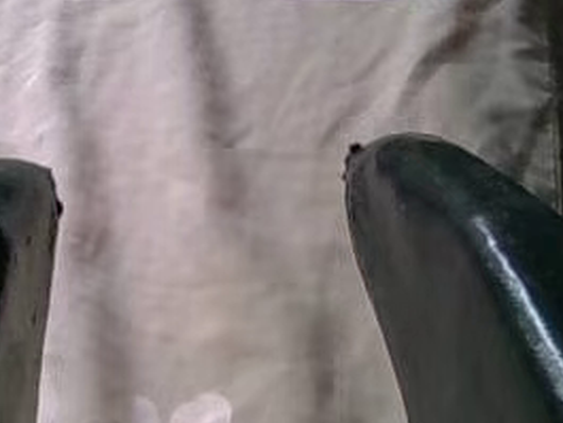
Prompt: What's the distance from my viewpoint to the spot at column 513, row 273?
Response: 6.8 cm

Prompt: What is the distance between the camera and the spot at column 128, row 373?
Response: 25.9 cm

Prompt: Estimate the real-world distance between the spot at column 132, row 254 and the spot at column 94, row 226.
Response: 2.2 cm

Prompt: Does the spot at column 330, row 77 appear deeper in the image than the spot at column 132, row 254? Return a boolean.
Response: true

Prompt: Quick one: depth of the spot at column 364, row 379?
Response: 24.9 cm

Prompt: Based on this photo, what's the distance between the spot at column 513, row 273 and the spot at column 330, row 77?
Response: 27.8 cm

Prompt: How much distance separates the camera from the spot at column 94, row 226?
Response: 30.1 cm

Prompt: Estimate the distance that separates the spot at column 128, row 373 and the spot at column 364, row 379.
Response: 7.1 cm

